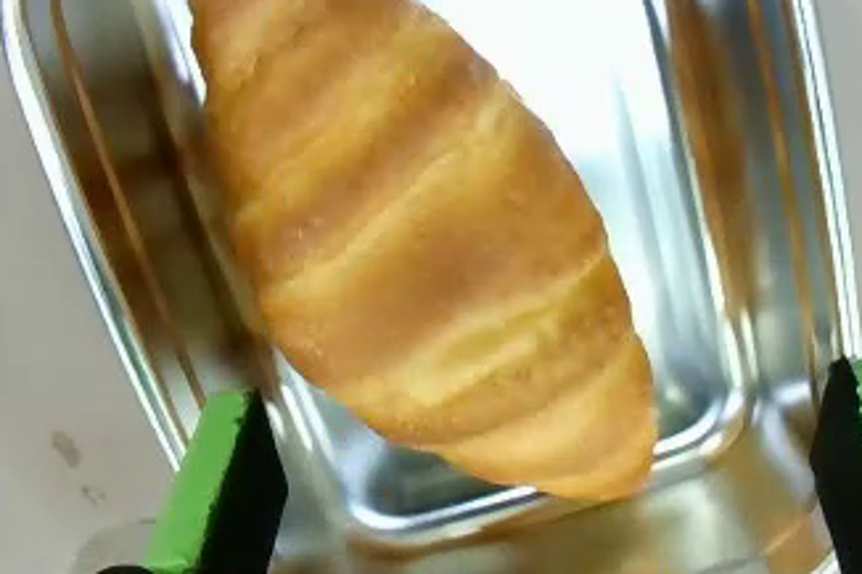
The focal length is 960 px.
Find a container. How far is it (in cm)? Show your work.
Position in the image: (770, 27)
Edge pixels: (104, 320), (829, 106)
Apparent size = √((829 − 104)² + (320 − 106)²) = 756 px
Physical size ≈ 13.0 cm
Distance from the camera = focal length × physical size ÷ apparent size = 960 × 13.0 ÷ 756 = 16.5 cm
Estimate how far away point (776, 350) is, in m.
0.210
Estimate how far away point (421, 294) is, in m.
0.167
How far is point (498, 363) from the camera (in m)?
0.172
